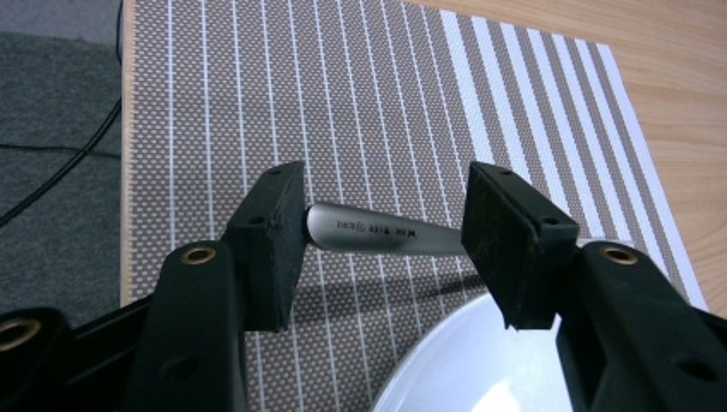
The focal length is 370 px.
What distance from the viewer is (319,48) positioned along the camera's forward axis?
0.18 metres

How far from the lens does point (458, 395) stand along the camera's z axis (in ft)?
0.48

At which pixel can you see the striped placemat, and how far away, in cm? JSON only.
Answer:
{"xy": [386, 103], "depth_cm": 18.4}

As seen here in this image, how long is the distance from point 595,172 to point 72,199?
2.827 feet

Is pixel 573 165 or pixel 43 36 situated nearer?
pixel 573 165

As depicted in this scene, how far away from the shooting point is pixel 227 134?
5.95 inches

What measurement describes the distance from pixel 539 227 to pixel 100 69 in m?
1.00

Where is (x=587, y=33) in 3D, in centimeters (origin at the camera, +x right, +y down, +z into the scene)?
(16.4, -12.7, 27.1)

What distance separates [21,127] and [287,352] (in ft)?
2.94

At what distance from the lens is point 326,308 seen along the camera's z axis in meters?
0.14

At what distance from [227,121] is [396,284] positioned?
0.10 metres

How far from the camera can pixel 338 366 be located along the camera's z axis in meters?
0.14

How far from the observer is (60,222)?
2.295 feet

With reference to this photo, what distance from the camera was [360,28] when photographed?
19.3 centimetres

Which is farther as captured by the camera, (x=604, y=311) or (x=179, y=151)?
(x=179, y=151)

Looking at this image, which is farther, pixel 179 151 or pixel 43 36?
pixel 43 36

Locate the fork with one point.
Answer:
(383, 230)

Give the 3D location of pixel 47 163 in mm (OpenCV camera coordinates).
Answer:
(-620, -83, 722)

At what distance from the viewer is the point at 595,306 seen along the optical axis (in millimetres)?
65
